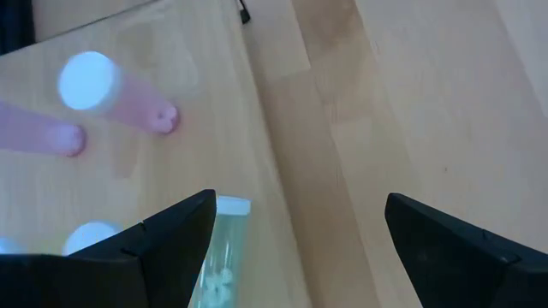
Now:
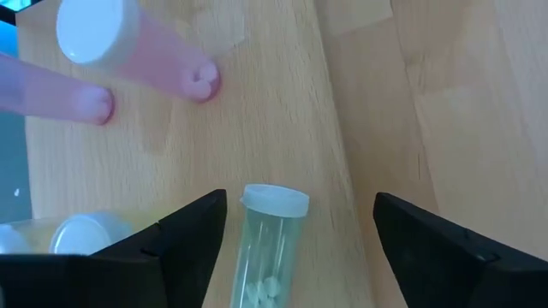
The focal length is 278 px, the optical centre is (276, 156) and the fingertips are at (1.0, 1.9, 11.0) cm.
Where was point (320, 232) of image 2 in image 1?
[260, 227]
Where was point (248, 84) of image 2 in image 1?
[201, 120]
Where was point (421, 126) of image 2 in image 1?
[336, 147]
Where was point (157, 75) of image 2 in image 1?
[132, 116]
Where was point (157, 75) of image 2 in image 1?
[131, 116]
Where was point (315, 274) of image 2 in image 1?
[258, 261]
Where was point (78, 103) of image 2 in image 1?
[53, 138]
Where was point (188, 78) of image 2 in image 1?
[154, 116]
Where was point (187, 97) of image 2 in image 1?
[153, 131]
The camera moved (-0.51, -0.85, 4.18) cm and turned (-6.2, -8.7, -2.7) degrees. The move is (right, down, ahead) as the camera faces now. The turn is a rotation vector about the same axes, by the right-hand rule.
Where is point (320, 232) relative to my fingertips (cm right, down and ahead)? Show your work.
Match in image 1: (260, 227)
Lens distortion: small
With the camera's turn undone = (260, 227) rotated by (6.2, 8.7, 2.7) degrees = (300, 196)
Parallax in y = 196 − 232 = -36 px
Pixels from centre = 196 − 156 = 40 px
Depth = (focal length × move down − pixels from centre × move ahead) / parallax = (278 × (-0.85) − 40 × 4.18) / (-36) = (-236.3 − 167.2) / (-36) = -403.5 / (-36) = 11.2 cm
Right of the camera = (x − centre x) × depth / focal length = (320 − 276) × 11.2 / 278 = 1.8 cm
Down from the camera = (y − centre y) × depth / focal length = (232 − 156) × 11.2 / 278 = 3.1 cm
Offset = (right, down, depth) − fingertips = (1.8, 3.1, 11.2) − (1.0, 1.9, 11.0) = (0.8, 1.2, 0.2) cm
Is that point where the fingertips would close? maybe
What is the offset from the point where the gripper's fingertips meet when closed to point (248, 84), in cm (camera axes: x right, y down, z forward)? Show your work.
Match in image 1: (201, 120)
Lens distortion: small
With the camera's turn undone = (201, 120) rotated by (6.2, 8.7, 2.7) degrees = (246, 88)
Parallax in y = 88 − 84 = 4 px, too small to triangulate
Estimated depth ≈ 13.3 cm
Right of the camera = (x − centre x) × depth / focal length = (248 − 276) × 13.3 / 278 = -1.3 cm
Down from the camera = (y − centre y) × depth / focal length = (84 − 156) × 13.3 / 278 = -3.4 cm
Offset = (right, down, depth) − fingertips = (-1.3, -3.4, 13.3) − (1.0, 1.9, 11.0) = (-2.3, -5.3, 2.3) cm
Is that point where the fingertips would close? no
